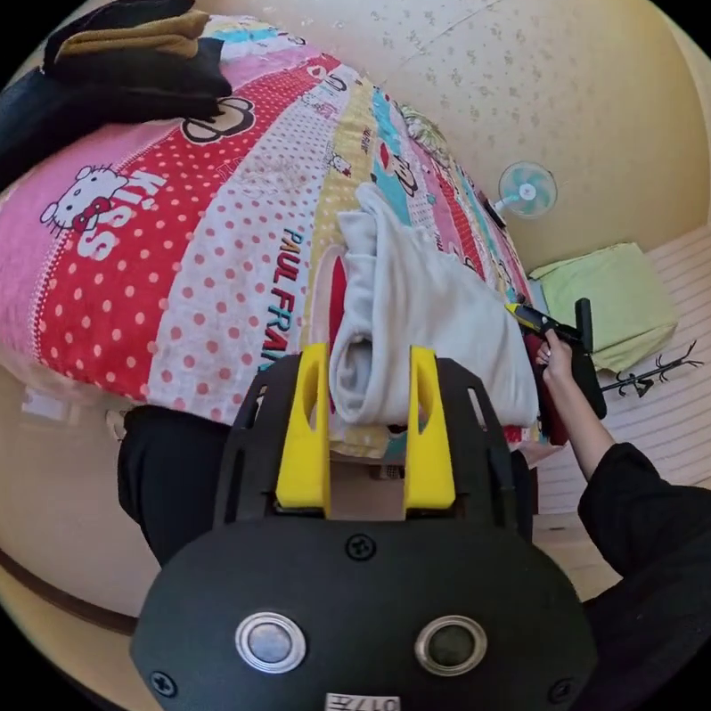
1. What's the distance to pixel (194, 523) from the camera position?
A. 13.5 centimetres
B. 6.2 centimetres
A
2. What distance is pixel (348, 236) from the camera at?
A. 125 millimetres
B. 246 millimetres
B
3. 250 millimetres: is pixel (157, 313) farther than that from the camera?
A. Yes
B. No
B
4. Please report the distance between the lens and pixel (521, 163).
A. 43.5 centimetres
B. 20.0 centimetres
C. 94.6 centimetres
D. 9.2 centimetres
C
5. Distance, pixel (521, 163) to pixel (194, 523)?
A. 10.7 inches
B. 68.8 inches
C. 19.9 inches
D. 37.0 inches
B
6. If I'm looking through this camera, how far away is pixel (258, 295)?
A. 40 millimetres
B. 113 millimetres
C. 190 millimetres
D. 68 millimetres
C
